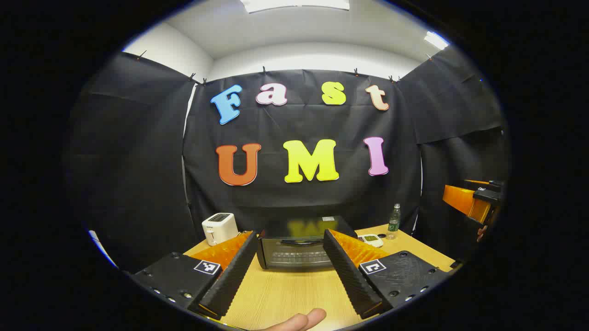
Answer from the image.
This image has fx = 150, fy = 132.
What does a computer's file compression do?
It reduces the amount of storage space that a file takes up.
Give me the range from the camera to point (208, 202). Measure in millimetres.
818
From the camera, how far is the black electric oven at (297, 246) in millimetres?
359
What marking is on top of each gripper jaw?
A black-and-white square marker
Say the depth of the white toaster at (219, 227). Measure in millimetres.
537
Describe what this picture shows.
A fisheye view shows a two-jawed gripper facing a table with a black oven, a white appliance and a bottle, in front of black curtains with colourful letters spelling "Fast UMI".
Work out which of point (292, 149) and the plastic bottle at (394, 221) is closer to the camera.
plastic bottle at (394, 221)
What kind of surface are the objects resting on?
They are resting on a light wooden table.
